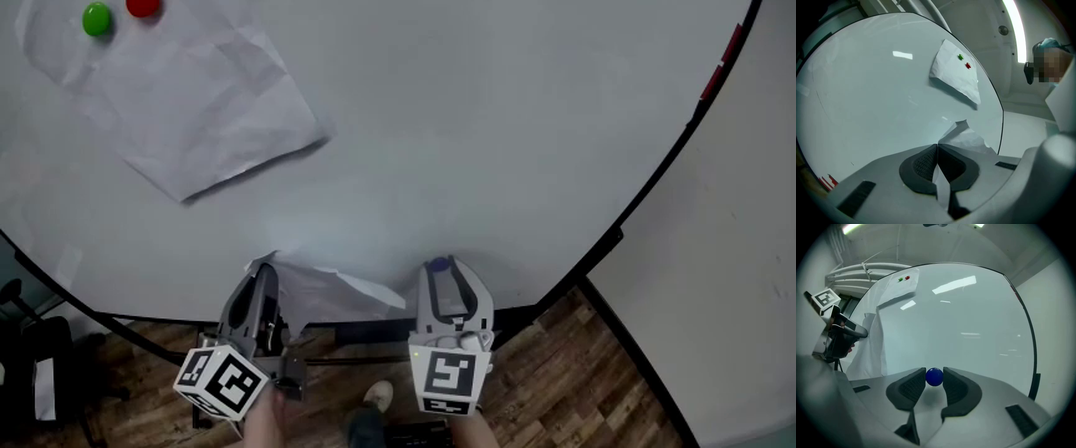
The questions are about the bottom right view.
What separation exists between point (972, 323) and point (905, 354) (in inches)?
6.58

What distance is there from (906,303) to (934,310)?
4.31 inches

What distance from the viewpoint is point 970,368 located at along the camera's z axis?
110mm

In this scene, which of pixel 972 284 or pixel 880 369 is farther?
pixel 972 284

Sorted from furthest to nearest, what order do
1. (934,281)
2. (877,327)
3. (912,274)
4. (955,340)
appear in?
(912,274)
(934,281)
(877,327)
(955,340)

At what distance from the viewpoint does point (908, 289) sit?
222 mm

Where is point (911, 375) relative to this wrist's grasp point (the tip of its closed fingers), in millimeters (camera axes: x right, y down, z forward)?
(-24, 0, -34)

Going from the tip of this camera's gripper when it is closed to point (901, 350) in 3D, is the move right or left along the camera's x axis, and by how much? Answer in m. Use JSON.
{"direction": "left", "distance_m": 0.073}

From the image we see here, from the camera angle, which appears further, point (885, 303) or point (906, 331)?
point (885, 303)

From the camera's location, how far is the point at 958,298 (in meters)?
0.174

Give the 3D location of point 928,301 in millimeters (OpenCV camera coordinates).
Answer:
(-22, -100, 186)

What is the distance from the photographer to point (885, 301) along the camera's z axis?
8.61 inches

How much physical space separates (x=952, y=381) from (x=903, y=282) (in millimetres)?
431

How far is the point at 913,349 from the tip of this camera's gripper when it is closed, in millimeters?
56

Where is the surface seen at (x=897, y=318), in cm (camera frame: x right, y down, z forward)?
(-12.0, -4.8, 18.3)

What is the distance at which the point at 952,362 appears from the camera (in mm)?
119

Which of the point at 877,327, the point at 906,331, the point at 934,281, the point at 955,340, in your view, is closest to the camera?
the point at 955,340

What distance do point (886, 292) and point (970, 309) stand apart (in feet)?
1.270

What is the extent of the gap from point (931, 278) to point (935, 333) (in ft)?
0.871

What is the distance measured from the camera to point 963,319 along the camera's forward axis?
5.83 inches

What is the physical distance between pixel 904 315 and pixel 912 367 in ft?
0.481

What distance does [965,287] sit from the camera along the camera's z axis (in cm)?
19.1

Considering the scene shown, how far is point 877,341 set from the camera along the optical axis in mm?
155

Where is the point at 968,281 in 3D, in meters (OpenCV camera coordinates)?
(0.126, -0.208, 0.203)

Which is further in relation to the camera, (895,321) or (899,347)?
(895,321)

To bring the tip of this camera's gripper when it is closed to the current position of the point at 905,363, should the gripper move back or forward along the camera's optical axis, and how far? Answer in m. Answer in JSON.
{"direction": "forward", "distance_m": 0.023}

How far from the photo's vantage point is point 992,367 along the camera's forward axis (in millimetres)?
101
